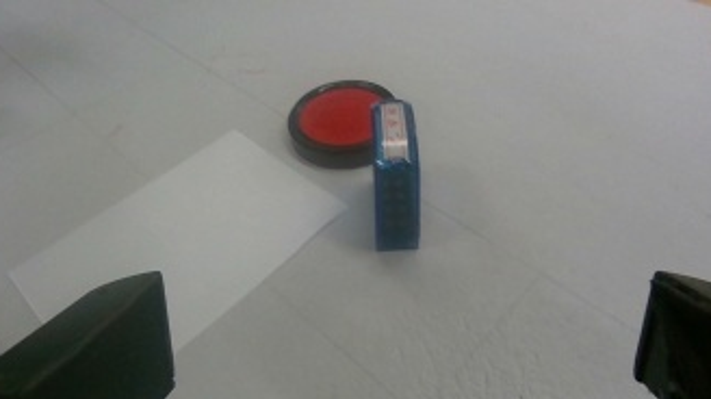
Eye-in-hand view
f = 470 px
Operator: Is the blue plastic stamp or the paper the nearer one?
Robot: the blue plastic stamp
